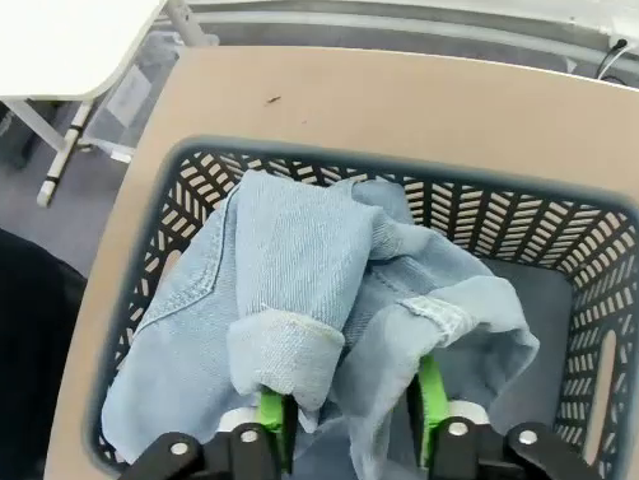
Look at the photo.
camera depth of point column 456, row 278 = 17 cm
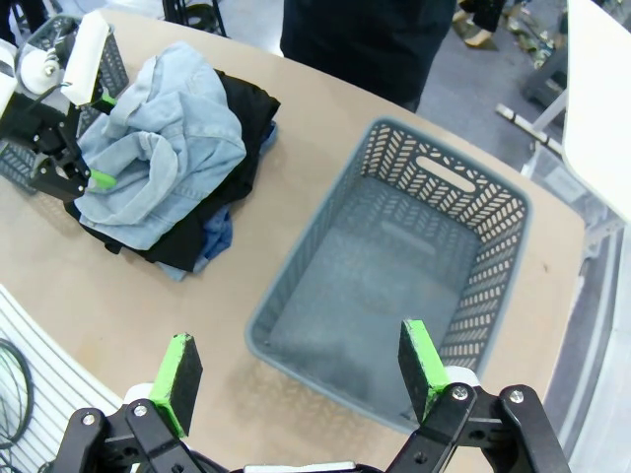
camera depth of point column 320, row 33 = 60 cm
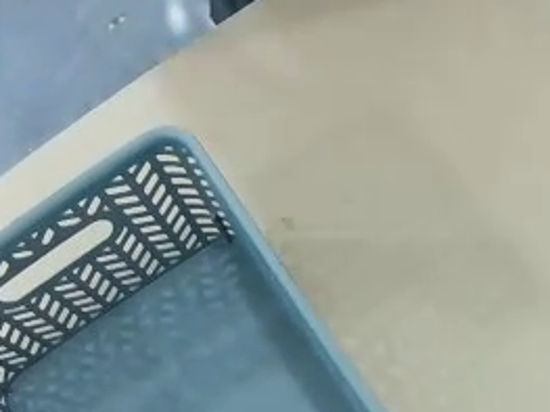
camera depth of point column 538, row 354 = 44 cm
